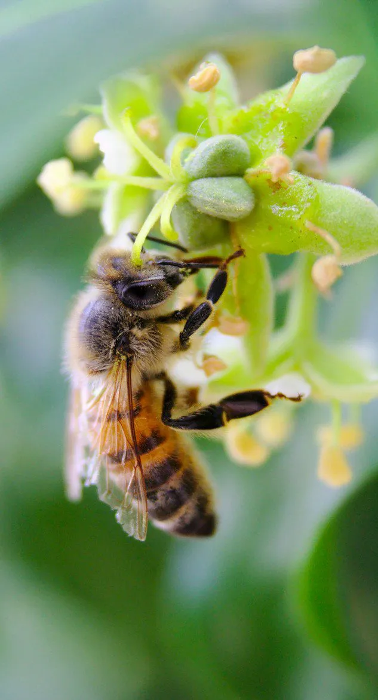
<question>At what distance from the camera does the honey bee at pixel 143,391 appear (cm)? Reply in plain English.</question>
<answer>In this image, the depth of the honey bee at pixel 143,391 is roughly 5.1 cm.</answer>
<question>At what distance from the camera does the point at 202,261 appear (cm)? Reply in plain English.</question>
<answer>In this image, the depth of the point at 202,261 is roughly 4.9 cm.</answer>
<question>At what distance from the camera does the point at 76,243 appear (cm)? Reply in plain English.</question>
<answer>In this image, the depth of the point at 76,243 is roughly 7.2 cm.</answer>
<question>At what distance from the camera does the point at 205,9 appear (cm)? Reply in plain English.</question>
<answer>In this image, the depth of the point at 205,9 is roughly 5.0 cm.</answer>
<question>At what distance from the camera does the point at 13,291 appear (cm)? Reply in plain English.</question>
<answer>In this image, the depth of the point at 13,291 is roughly 7.3 cm.</answer>
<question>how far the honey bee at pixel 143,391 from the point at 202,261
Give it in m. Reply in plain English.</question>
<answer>The Euclidean distance from the honey bee at pixel 143,391 to the point at 202,261 measures 0.006 m.</answer>
